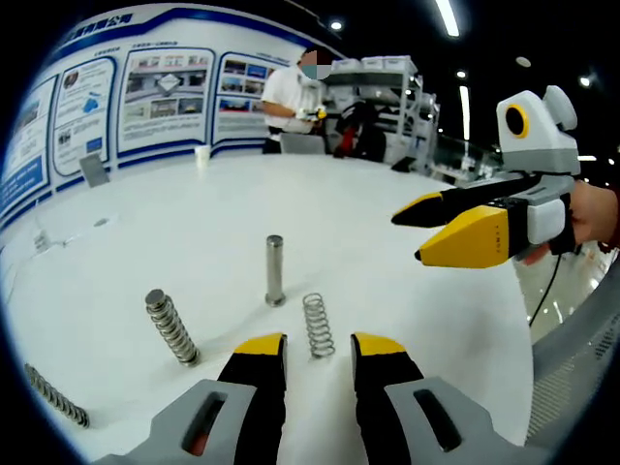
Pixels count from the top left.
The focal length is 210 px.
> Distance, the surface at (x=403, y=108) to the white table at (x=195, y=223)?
209 cm
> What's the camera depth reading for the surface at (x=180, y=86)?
124 cm
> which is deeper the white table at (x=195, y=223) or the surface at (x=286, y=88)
the surface at (x=286, y=88)
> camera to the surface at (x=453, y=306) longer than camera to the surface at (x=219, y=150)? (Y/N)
N
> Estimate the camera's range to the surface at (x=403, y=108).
159 cm
